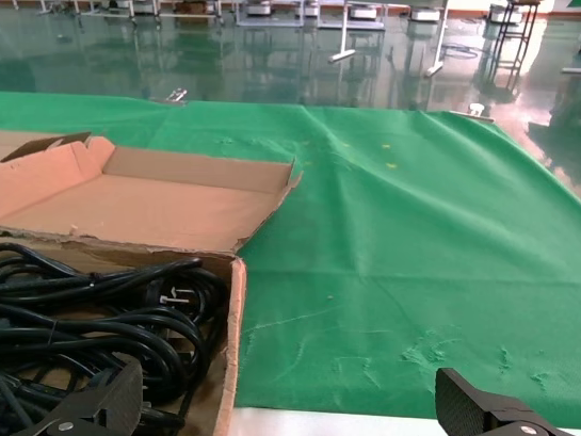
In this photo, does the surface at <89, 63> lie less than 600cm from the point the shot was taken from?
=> Yes
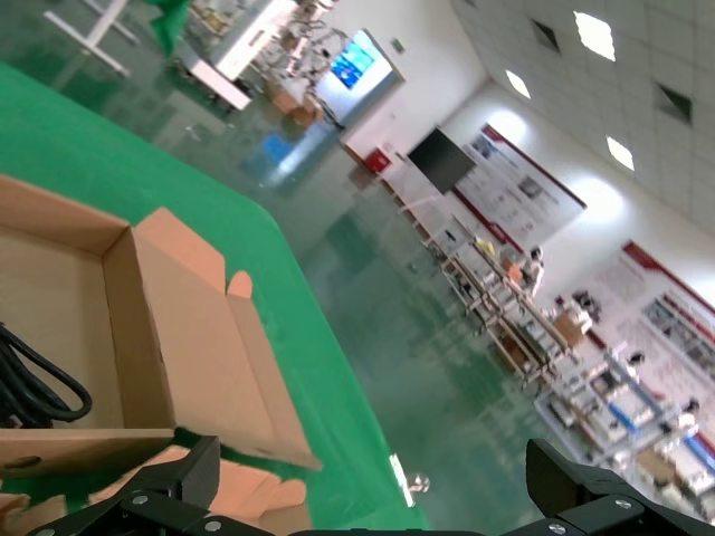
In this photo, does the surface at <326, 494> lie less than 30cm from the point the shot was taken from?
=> No
